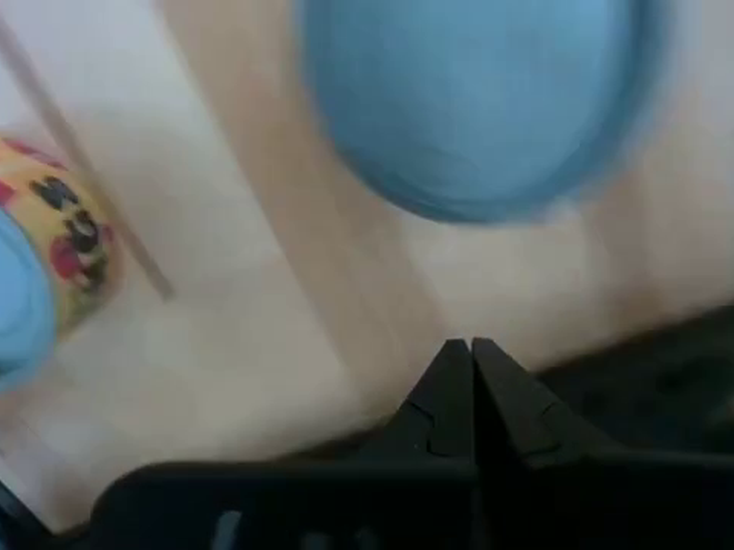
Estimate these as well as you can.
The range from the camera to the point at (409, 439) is 6cm.
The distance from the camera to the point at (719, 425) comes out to 16cm.
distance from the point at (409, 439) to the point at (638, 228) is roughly 13cm
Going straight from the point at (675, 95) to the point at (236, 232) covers 14cm.
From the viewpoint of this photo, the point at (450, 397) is 8cm away.
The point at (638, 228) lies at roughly 15cm from the camera.
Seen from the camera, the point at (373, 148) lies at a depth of 15cm.
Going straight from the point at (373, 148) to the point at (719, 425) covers 15cm.
